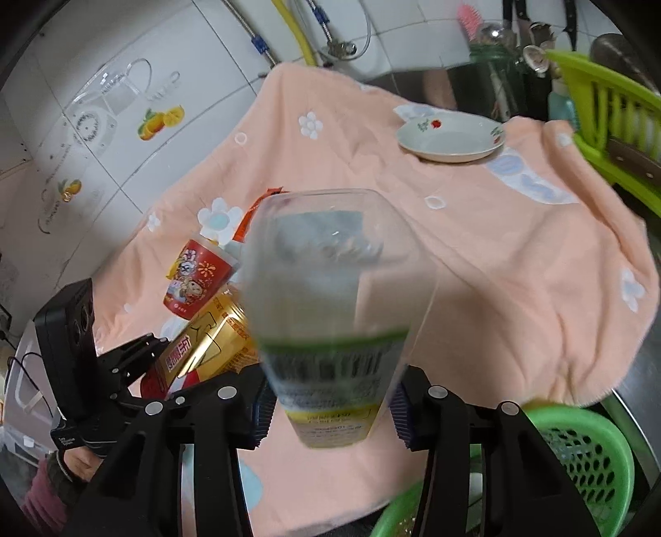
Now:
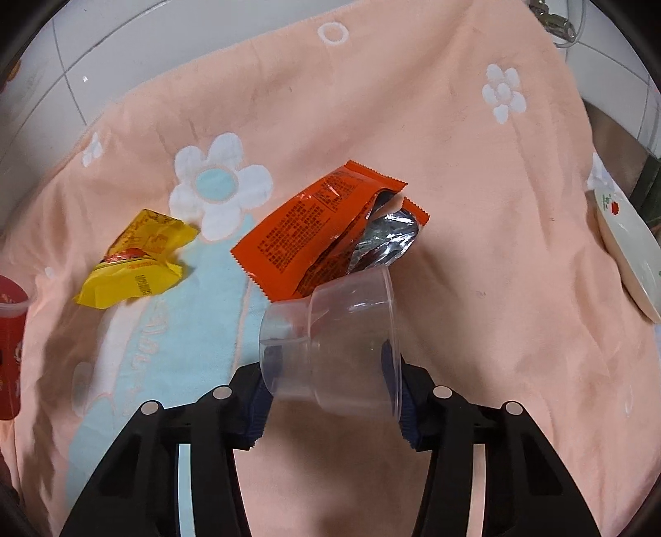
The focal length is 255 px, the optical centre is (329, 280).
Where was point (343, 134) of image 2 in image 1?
[261, 180]
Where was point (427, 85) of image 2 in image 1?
[281, 143]
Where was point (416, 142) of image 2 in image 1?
[287, 169]
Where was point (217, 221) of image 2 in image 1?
[224, 236]
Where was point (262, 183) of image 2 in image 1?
[238, 213]
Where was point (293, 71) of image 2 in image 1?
[232, 162]
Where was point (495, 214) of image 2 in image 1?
[326, 177]
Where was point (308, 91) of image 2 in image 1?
[241, 168]
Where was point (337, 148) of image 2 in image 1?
[261, 186]
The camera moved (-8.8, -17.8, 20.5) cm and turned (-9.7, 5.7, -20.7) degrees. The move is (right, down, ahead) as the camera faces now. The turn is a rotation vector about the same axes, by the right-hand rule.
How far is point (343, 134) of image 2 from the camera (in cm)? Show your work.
In image 1: (261, 180)
Lens distortion: too large to triangulate
Estimated depth: about 16.8 cm
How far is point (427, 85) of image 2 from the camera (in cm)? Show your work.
In image 1: (281, 143)
Lens distortion: too large to triangulate
Estimated depth: about 13.3 cm
